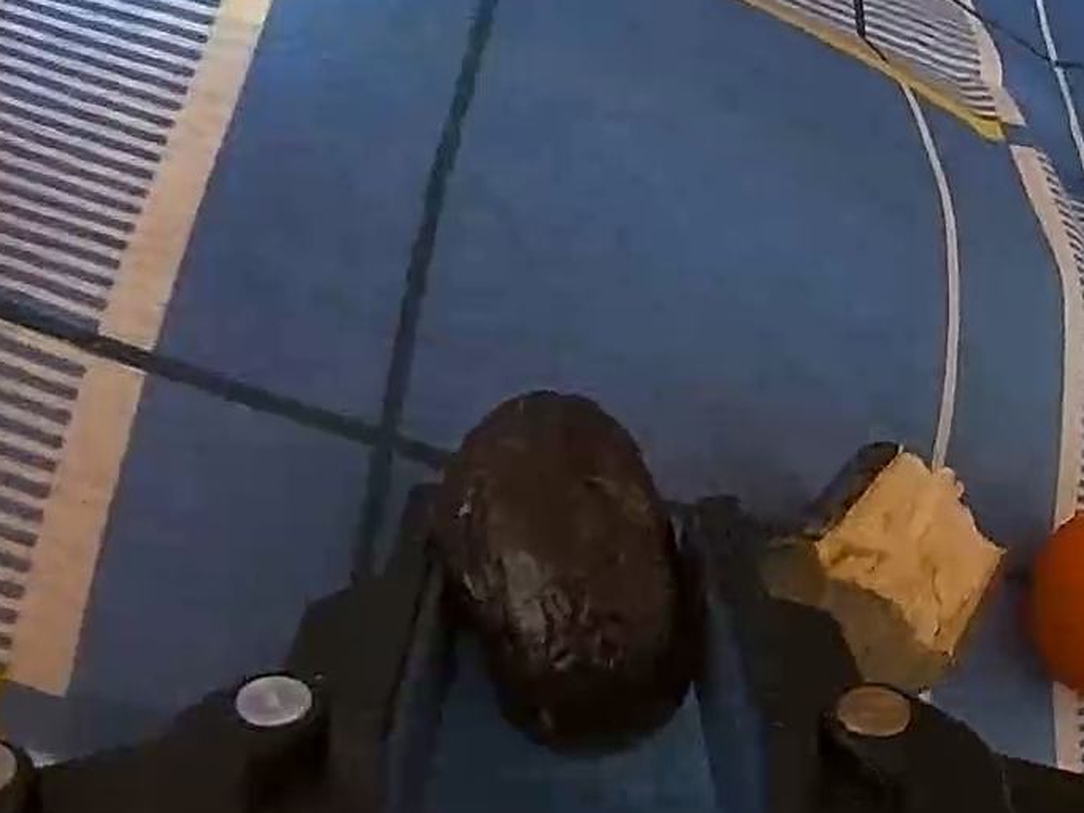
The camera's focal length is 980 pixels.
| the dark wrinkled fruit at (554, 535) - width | 0.024 metres |
